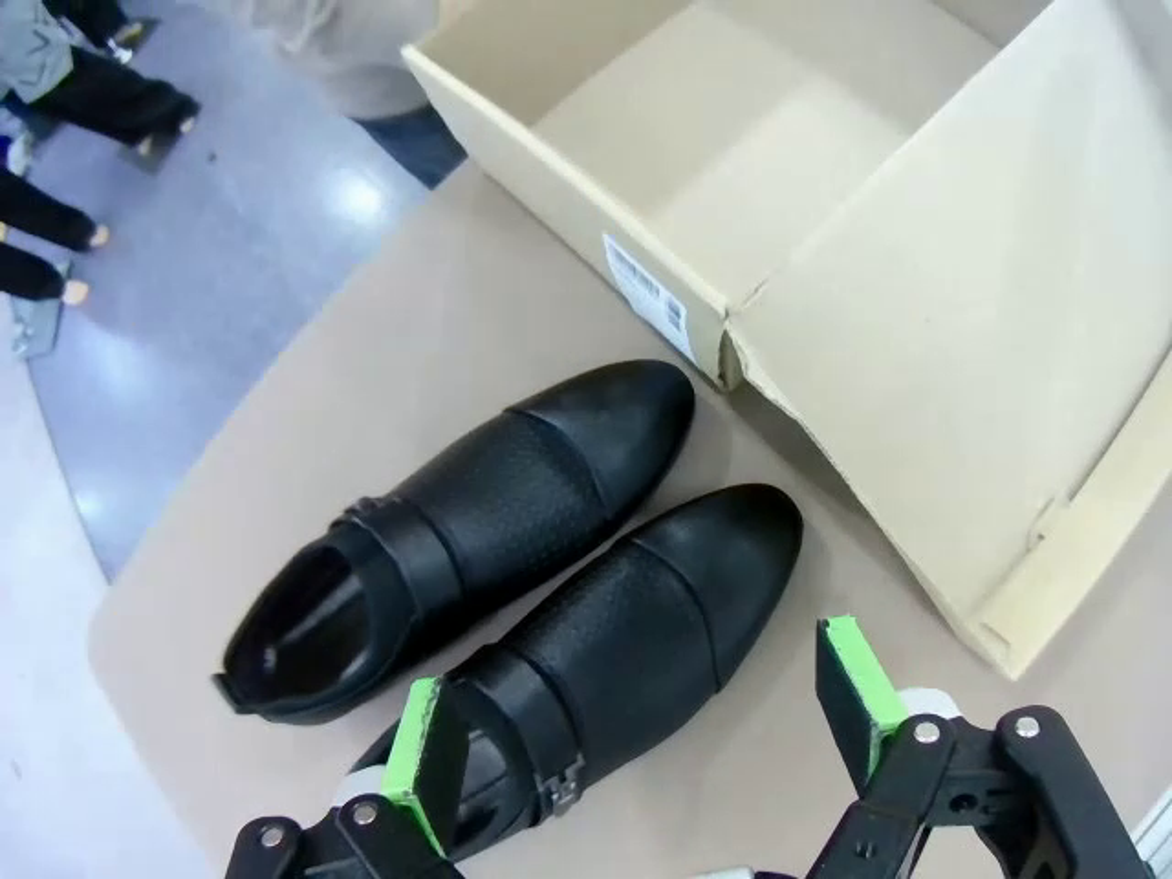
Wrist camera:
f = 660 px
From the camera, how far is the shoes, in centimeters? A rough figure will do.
about 29 cm
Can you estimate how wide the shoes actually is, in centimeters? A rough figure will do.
about 7 cm
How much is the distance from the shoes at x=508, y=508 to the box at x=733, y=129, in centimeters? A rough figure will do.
about 26 cm
